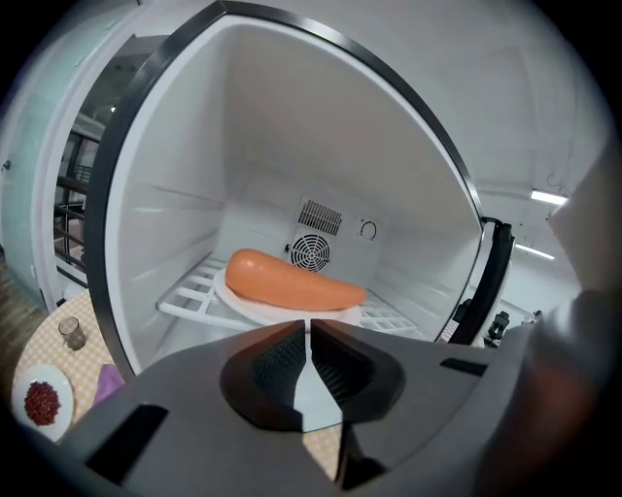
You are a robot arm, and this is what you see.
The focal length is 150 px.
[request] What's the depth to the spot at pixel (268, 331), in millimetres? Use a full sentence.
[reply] Judging by eye, the spot at pixel (268, 331) is 82 millimeters from the camera.
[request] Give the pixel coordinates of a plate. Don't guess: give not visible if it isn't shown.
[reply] (255, 309)
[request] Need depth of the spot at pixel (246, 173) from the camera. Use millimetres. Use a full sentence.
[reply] The camera is separated from the spot at pixel (246, 173) by 206 millimeters.
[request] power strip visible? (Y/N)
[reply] N
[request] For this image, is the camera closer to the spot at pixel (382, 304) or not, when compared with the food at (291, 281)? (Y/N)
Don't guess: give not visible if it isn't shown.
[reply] N
